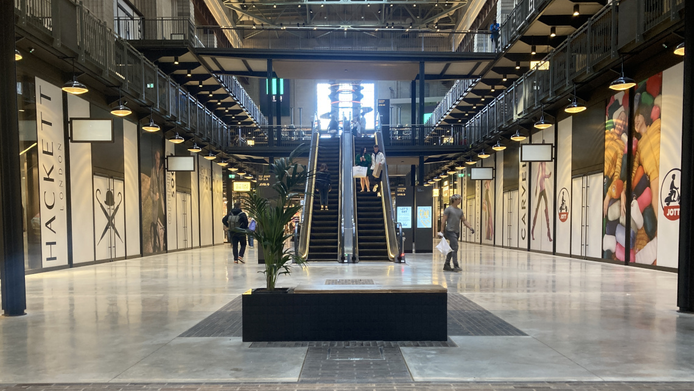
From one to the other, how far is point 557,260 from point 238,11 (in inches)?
989

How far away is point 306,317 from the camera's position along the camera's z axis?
4.98 meters

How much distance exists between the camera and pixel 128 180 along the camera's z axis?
56.2 feet

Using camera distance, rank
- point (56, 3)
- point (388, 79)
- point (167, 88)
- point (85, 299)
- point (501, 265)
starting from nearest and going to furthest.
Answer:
1. point (85, 299)
2. point (56, 3)
3. point (501, 265)
4. point (167, 88)
5. point (388, 79)

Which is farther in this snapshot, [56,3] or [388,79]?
[388,79]

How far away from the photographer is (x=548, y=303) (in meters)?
7.17

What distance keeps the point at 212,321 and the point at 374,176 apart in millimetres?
11247

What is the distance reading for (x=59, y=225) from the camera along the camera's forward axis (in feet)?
42.1

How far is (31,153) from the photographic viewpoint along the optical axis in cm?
1155

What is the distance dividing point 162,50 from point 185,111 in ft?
9.30

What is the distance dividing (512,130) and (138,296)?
16.7 metres

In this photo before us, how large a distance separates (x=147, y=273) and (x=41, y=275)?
2.18m

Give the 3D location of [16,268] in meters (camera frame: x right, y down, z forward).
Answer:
(-3.95, 0.87, 6.20)

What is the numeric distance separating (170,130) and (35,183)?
9.02m

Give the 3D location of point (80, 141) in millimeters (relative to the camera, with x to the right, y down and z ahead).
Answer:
(-6313, -1277, 12305)

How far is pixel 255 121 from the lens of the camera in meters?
36.2

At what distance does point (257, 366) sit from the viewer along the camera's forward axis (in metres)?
4.12

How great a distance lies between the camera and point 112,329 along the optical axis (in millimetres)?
5539

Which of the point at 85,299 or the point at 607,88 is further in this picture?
the point at 607,88

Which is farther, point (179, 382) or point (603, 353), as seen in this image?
point (603, 353)

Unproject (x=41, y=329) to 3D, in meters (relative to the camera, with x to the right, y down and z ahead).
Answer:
(-3.28, 1.43, 5.57)

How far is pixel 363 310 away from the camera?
4.95m

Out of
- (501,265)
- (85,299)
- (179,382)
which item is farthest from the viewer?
(501,265)
